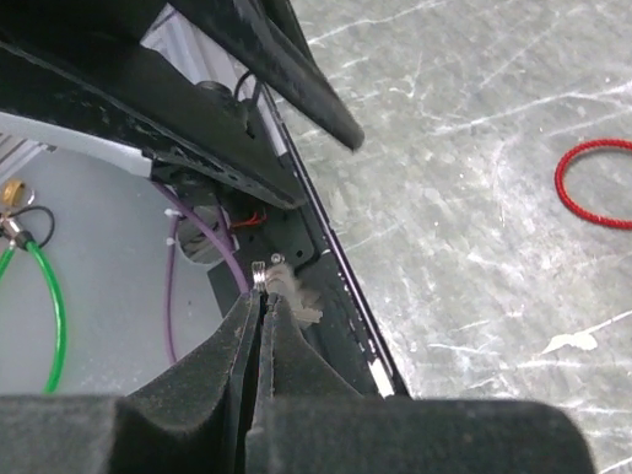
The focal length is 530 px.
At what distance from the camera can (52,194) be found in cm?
67.8

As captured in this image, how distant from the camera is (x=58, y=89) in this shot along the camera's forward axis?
126mm

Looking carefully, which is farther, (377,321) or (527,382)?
(377,321)

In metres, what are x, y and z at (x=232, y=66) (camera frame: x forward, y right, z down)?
(0.595, -0.095, -0.191)

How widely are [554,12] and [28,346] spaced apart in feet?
2.140

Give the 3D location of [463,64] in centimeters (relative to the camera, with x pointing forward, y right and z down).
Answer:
(47.1, 12.8, -15.0)

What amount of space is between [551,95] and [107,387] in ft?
1.652

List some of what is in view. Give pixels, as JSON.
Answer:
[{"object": "small silver key", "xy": [280, 278]}]

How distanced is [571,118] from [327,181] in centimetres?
20.7

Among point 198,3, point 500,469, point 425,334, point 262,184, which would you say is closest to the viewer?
point 500,469

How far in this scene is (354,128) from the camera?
0.153 m

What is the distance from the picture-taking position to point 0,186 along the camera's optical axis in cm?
74.0

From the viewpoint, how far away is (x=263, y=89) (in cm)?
56.8

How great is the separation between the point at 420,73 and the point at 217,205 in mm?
218

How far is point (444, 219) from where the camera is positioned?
0.442 m

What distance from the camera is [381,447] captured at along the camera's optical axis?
32 millimetres

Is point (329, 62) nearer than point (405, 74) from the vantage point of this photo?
No

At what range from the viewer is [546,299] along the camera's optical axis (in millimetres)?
393
